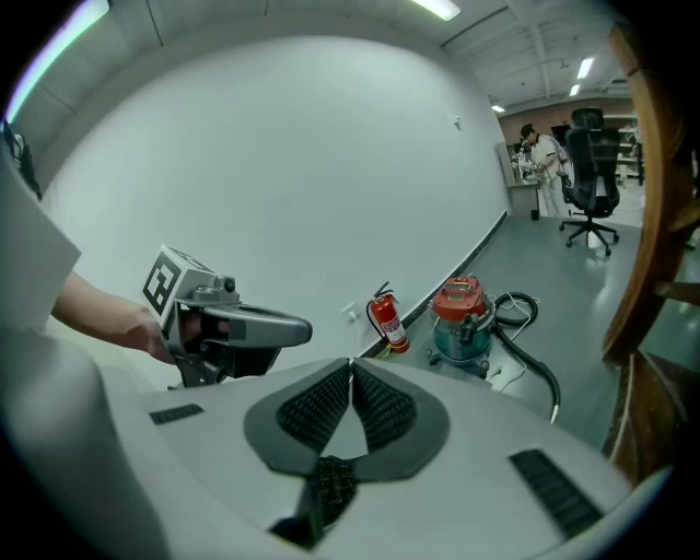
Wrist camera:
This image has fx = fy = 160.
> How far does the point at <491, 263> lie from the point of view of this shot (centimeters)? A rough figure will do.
That's 126cm.
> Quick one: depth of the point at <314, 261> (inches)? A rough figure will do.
I'd estimate 31in.
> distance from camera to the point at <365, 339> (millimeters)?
1017mm or so.
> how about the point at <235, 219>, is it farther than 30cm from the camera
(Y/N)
Y
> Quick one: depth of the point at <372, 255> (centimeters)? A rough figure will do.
The camera is 92cm from the point at <372, 255>.
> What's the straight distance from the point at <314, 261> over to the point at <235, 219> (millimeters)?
About 412mm, straight-line.
